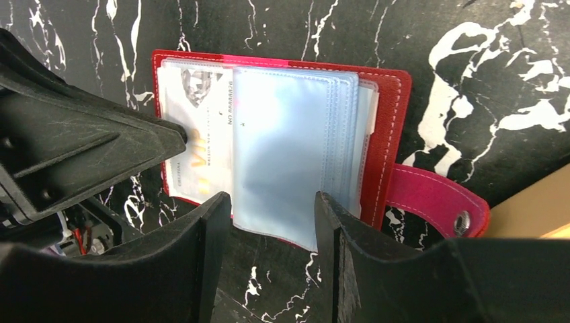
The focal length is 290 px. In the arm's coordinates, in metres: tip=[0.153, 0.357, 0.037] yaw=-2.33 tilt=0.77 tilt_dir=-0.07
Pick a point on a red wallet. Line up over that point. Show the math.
Red wallet: at (410, 188)
Where the gripper would land: (281, 192)
Offset right in the picture ~ 0.063 m
Offset up in the picture ~ 0.012 m
Picture right, in the arm's axes = (cos(yaw), sin(yaw)) = (cos(-2.33), sin(-2.33)) = (-0.688, -0.725)
Picture up, in the arm's axes = (-sin(yaw), cos(yaw)) = (0.725, -0.688)
Move = offset right * picture right + offset up * picture up = 0.063 * (-0.688, -0.725) + 0.012 * (0.725, -0.688) = (-0.035, -0.054) m
Target = tip + move = (0.153, 0.357) + (-0.035, -0.054) = (0.118, 0.303) m
Length of the move = sqrt((-0.035)**2 + (-0.054)**2) = 0.064 m
Lined up before the move (within 0.02 m)? 0.064 >= 0.02, so no
